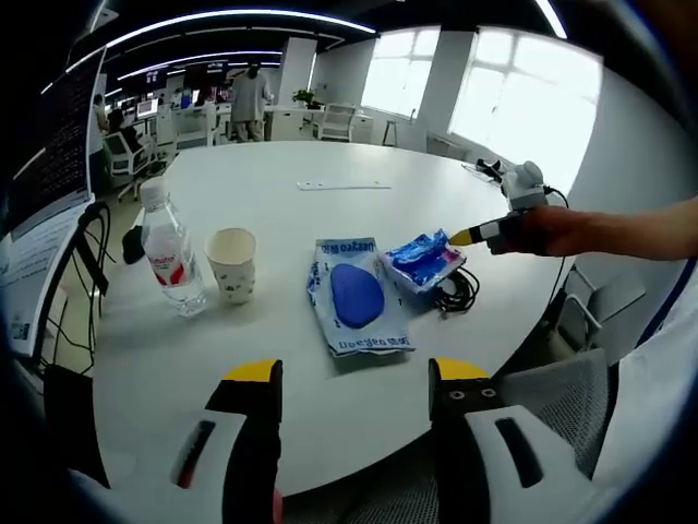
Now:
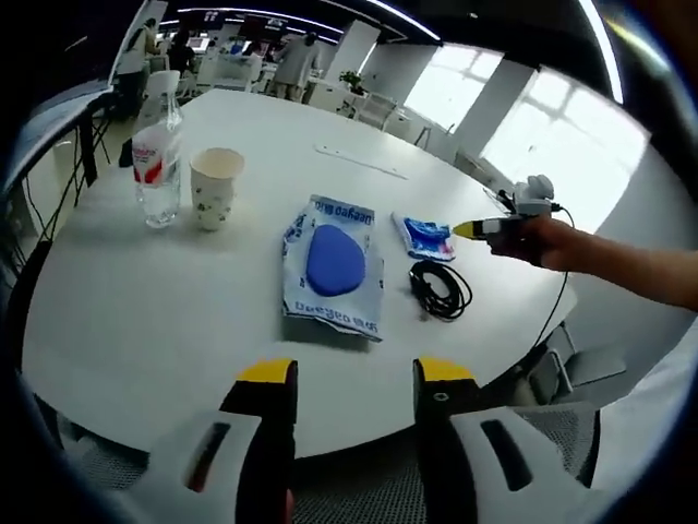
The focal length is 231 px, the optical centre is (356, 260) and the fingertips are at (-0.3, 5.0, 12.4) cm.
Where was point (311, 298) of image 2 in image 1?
[349, 334]
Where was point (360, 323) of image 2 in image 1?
[394, 341]
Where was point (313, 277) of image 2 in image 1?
[344, 316]
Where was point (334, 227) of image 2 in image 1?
[345, 264]
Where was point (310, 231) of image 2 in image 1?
[326, 276]
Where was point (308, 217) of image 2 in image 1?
[320, 263]
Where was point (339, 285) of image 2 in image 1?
[367, 315]
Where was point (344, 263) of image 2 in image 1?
[364, 294]
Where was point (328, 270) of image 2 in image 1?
[354, 305]
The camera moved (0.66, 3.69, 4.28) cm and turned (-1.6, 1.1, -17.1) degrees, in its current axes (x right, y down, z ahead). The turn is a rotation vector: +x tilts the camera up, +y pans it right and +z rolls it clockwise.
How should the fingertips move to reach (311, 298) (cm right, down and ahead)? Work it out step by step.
In image 1: (349, 334)
Lens distortion: too large to triangulate
Depth by eye ≈ 22.9 cm
Right of the camera = (x − centre x) × depth ÷ focal length = (311 − 356) × 22.9 ÷ 231 = -4.5 cm
Down from the camera = (y − centre y) × depth ÷ focal length = (298 − 260) × 22.9 ÷ 231 = 3.8 cm
Offset = (right, down, depth) − fingertips = (-4.5, 3.8, 22.9) − (-0.3, 5.0, 12.4) = (-4.2, -1.2, 10.5) cm
Is that point where the fingertips would close? no
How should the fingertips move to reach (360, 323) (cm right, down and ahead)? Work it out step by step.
In image 1: (394, 341)
Lens distortion: too large to triangulate
Depth by eye ≈ 22.8 cm
Right of the camera ≈ 0.5 cm
Down from the camera ≈ 6.4 cm
Offset = (right, down, depth) − fingertips = (0.5, 6.4, 22.8) − (-0.3, 5.0, 12.4) = (0.8, 1.4, 10.4) cm
Is that point where the fingertips would close? no
